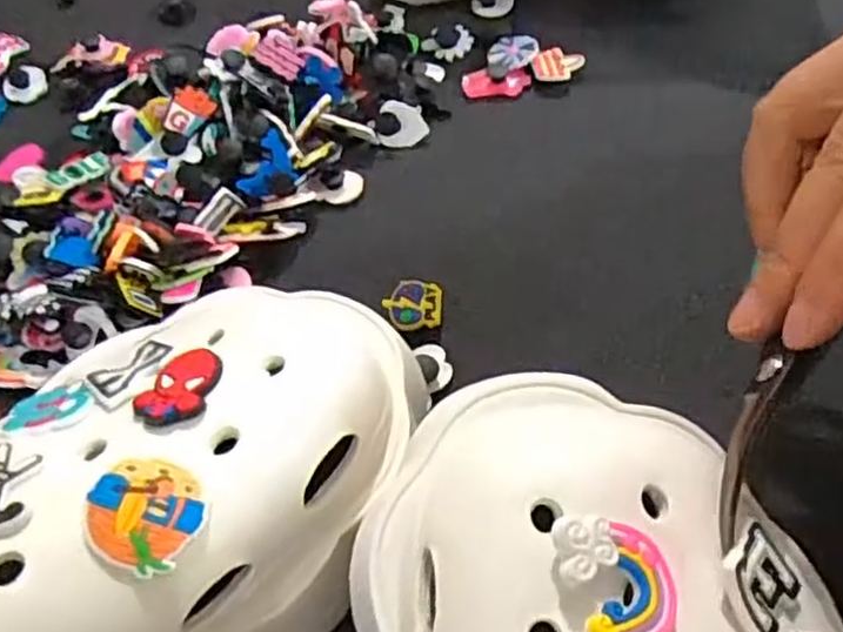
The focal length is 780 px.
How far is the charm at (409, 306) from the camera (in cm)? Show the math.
Opposite edges: (381, 306), (443, 306)
Physical span ≈ 2.5 cm
Span in pixels = 443 - 381 = 62 px
Depth = focal length · physical span / span in pixels = 780 · 2.5 / 62 = 31.5 cm
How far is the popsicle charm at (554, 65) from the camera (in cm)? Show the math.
Opposite edges: (530, 64), (585, 64)
Physical span ≈ 2.8 cm
Span in pixels = 585 - 530 = 55 px
Depth = focal length · physical span / span in pixels = 780 · 2.8 / 55 = 39.7 cm
